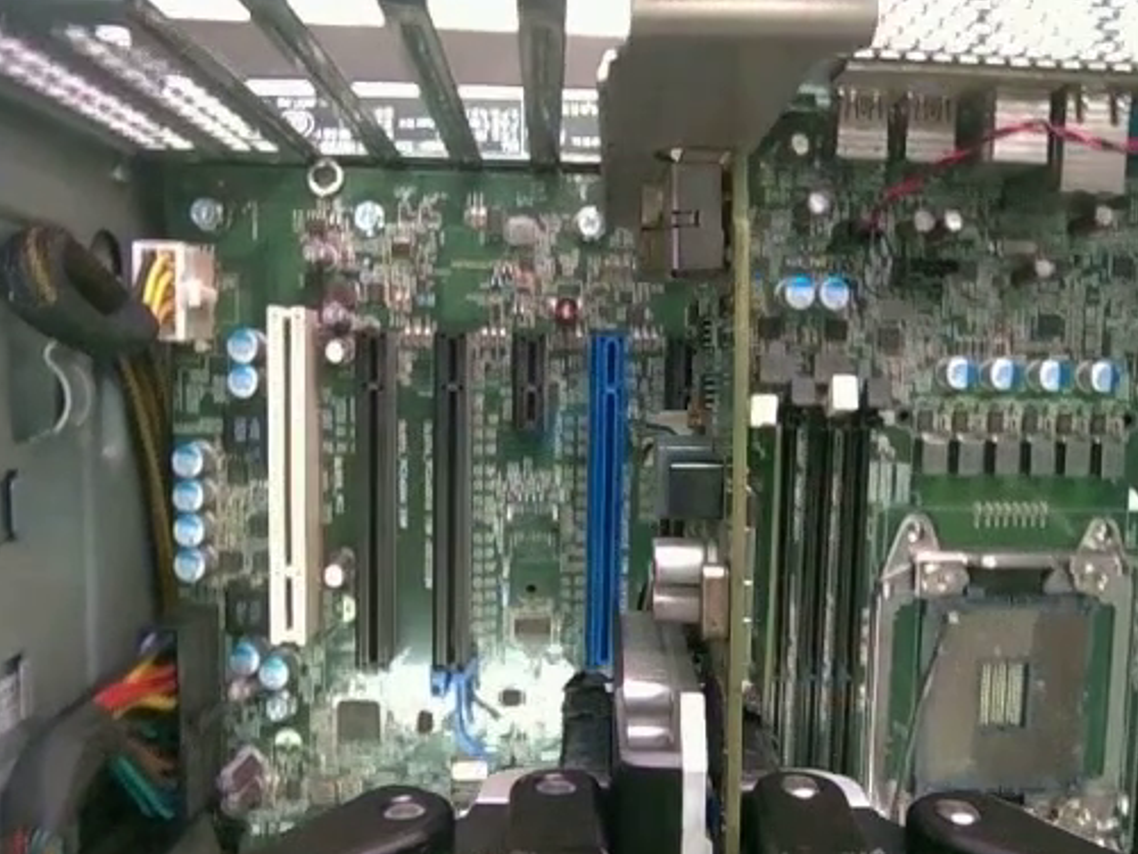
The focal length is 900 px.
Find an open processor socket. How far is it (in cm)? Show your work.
Location: (1011, 668)
Edge pixels: (870, 660), (1127, 665)
Size in pixels = √((1127 − 870)² + (665 − 660)²) = 257 px
Real size ≈ 7.7 cm
Depth = focal length × real size ÷ size in pixels = 900 × 7.7 ÷ 257 = 27.0 cm
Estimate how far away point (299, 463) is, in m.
0.227
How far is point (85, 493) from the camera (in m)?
0.208
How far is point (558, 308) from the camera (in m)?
0.238
